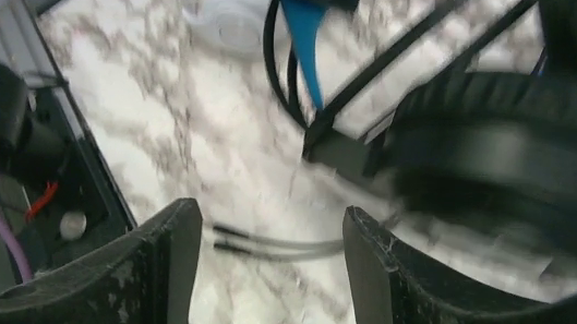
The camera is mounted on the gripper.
[request] Exercise: find the lateral displacement from the fingertips to the white headphones near (228, 19).
[reply] 5cm to the left
[request] Give the straight-line distance between the black headphones near (516, 157) and the tool tip.
[reply] approx. 8cm
[request] How far does the hand have to reach forward to get level with the white headphones near (228, 19)?
[reply] approx. 29cm
